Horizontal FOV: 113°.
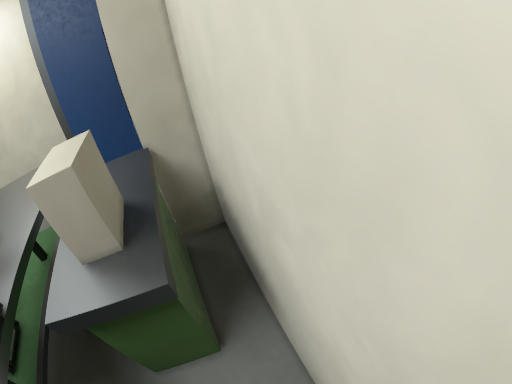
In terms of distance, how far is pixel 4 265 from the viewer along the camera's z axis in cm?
74.0

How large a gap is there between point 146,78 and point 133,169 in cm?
50.3

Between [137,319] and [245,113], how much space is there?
2.663 ft

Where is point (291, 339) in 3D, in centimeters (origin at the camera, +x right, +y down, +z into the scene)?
(17.3, 72.1, 112.4)

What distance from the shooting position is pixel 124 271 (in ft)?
2.382

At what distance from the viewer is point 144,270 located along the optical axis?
0.722 meters

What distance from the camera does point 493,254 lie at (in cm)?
11.9

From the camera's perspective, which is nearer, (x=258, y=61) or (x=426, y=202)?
(x=426, y=202)

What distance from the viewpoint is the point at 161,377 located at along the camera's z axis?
1082 mm

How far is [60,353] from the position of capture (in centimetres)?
116.2

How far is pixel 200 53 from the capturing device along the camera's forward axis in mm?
710

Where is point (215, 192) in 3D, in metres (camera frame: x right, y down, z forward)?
(-0.286, 0.004, 1.821)

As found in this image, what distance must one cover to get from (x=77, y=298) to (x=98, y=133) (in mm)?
2120

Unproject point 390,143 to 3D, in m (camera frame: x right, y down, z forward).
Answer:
(0.109, -0.039, 0.189)

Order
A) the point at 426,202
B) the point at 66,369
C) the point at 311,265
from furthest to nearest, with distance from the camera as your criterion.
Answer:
the point at 66,369 > the point at 311,265 > the point at 426,202

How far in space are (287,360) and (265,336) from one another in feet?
0.599

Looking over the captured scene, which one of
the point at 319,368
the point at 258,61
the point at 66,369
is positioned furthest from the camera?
the point at 66,369

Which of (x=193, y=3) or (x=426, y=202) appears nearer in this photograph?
(x=426, y=202)

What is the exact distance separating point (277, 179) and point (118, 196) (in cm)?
78.2

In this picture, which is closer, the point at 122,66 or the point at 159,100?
the point at 122,66

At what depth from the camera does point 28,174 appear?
59.67 inches

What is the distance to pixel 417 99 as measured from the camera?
0.147 m

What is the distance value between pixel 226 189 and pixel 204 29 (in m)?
0.786
